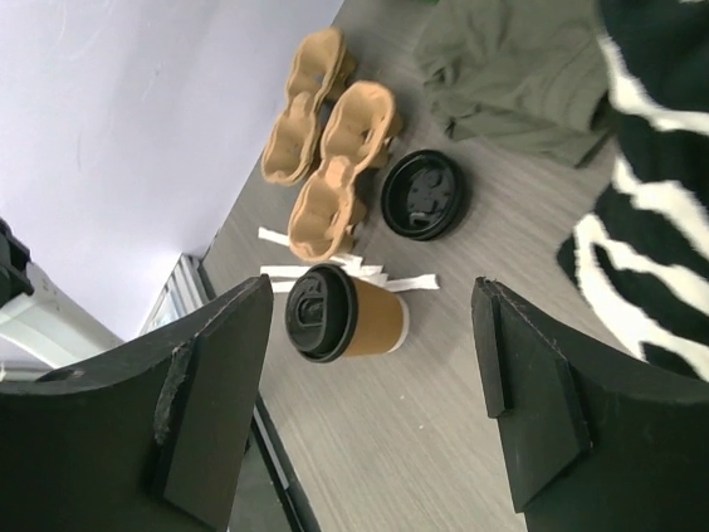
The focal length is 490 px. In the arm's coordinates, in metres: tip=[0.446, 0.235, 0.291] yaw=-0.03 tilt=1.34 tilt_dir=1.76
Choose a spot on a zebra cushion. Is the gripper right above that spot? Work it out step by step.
Zebra cushion: at (674, 258)
Where the gripper would land: (642, 365)
Offset right in the image ~ 0.050 m
Offset up in the image ~ 0.043 m
Image right, in the arm's axes = (cos(yaw), sin(yaw)) = (cos(-0.03), sin(-0.03)) = (1.000, -0.030)
Image up, in the arm's axes = (-sin(yaw), cos(yaw)) = (0.030, 1.000)
Move = offset right * image right + offset up * image up = 0.050 * (1.000, -0.030) + 0.043 * (0.030, 1.000) = (0.051, 0.041) m
Target = tip + move = (0.446, 0.235) + (0.051, 0.041) = (0.497, 0.276) m
Length of the move = sqrt(0.051**2 + 0.041**2) = 0.065 m
Lined up (within 0.02 m)? 0.065 >= 0.02, so no
